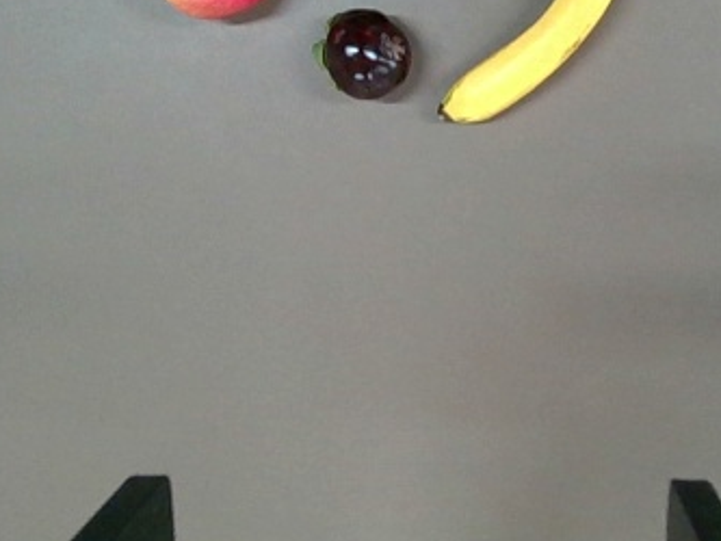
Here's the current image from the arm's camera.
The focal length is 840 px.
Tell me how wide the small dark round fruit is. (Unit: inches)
approximately 2.4 in

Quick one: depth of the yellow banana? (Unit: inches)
approximately 22.3 in

